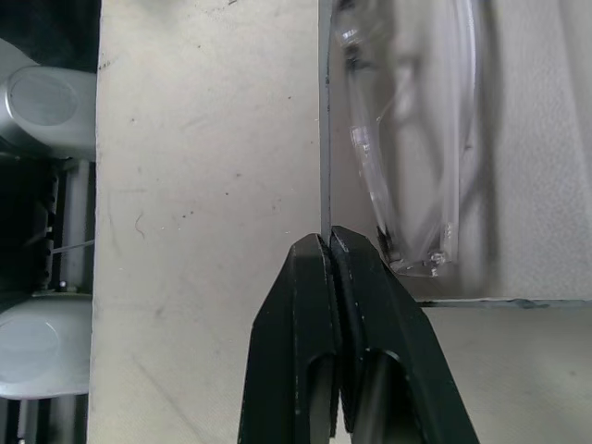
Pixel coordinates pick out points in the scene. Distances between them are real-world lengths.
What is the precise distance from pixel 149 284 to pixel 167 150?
5.3 centimetres

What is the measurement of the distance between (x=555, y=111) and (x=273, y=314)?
9.2 centimetres

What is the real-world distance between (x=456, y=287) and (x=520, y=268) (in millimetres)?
16

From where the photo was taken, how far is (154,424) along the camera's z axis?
0.13m

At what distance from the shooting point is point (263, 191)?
13.1cm

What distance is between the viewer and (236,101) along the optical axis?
14.2 cm

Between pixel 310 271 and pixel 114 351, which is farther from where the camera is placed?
pixel 114 351

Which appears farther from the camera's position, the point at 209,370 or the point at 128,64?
the point at 128,64

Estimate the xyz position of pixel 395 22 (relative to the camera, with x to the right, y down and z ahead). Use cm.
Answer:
(3.5, -6.5, 12.0)

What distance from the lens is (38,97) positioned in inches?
13.85

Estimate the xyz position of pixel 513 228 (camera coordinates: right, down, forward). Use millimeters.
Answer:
(58, 2, 95)

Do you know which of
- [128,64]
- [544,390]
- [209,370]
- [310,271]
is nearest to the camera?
[310,271]

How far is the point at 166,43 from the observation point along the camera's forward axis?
157mm

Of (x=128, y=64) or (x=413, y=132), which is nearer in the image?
(x=413, y=132)

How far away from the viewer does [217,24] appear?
151 millimetres

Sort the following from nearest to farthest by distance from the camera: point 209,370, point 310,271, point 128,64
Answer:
point 310,271, point 209,370, point 128,64

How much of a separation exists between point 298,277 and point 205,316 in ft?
0.23

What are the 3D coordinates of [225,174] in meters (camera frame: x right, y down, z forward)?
(-0.024, -0.017, 0.138)

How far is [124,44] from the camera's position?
164 mm

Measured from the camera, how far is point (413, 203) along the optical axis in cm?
11.0

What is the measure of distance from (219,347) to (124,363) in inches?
1.58

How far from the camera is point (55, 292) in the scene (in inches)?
14.15

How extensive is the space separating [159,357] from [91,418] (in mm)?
37
